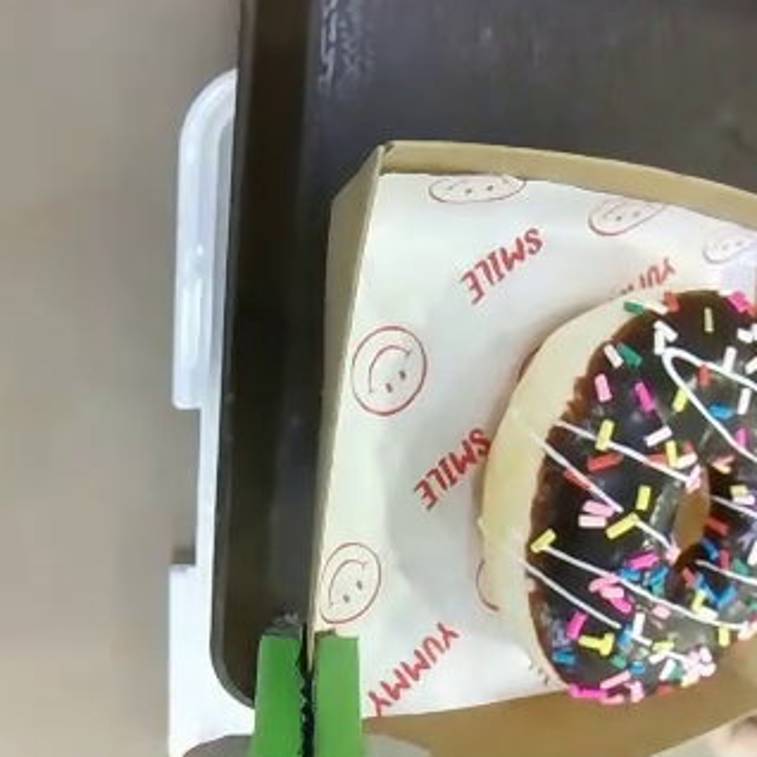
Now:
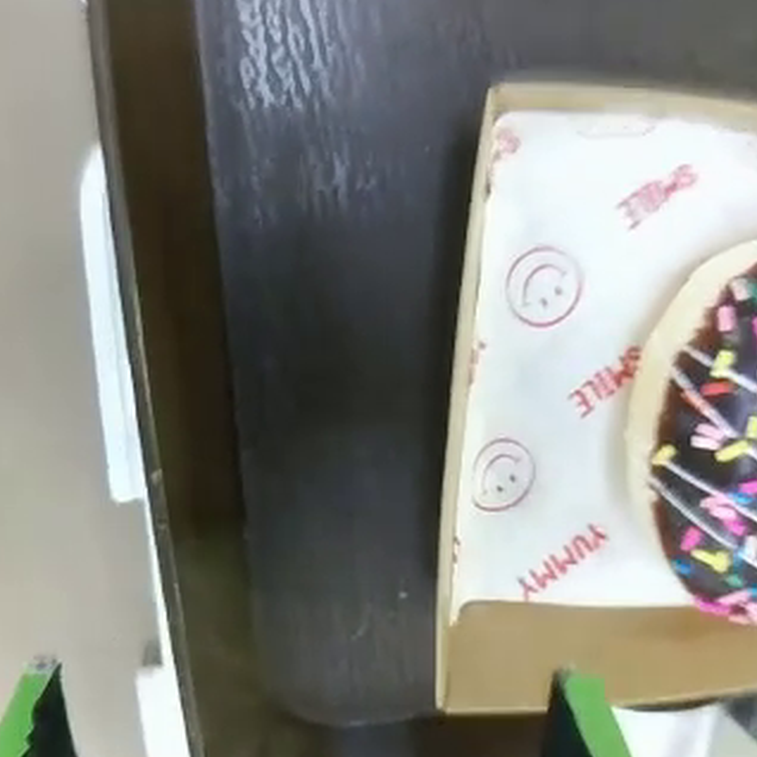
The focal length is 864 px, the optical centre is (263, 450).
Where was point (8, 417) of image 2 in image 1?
[77, 323]
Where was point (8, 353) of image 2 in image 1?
[85, 265]
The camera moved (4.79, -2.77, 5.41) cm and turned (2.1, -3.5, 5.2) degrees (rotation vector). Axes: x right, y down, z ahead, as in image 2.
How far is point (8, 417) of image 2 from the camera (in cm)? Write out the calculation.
In image 1: (77, 323)
Lens distortion: too large to triangulate
Estimated depth ≈ 41.3 cm
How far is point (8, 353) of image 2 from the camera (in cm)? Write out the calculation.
In image 1: (85, 265)
Lens distortion: too large to triangulate
Estimated depth ≈ 40.1 cm
